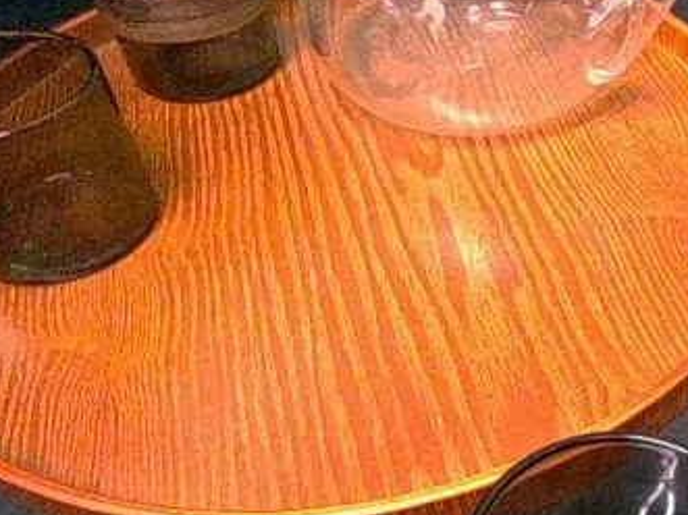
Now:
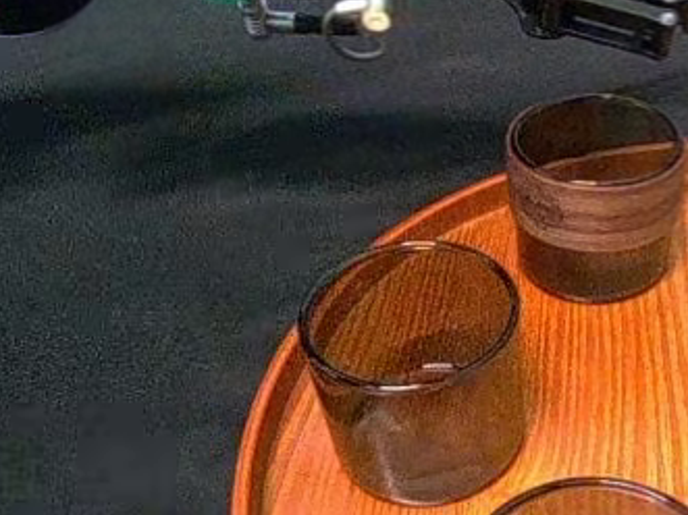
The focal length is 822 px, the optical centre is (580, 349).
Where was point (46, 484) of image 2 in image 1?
out of view
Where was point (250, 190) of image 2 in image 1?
out of view
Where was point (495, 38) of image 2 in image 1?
out of view
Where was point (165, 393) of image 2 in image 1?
out of view
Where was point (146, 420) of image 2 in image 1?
out of view
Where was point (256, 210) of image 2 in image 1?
out of view
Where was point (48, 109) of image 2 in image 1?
out of view
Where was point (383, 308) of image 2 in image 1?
out of view
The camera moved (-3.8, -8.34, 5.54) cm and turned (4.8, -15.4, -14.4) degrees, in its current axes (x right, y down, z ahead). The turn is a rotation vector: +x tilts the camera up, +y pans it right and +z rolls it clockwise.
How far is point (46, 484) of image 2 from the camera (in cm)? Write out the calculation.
In image 1: out of view, so can't triangulate
Estimated depth: about 27.7 cm
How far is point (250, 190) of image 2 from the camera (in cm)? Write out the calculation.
In image 1: out of view, so can't triangulate
Estimated depth: about 40.4 cm
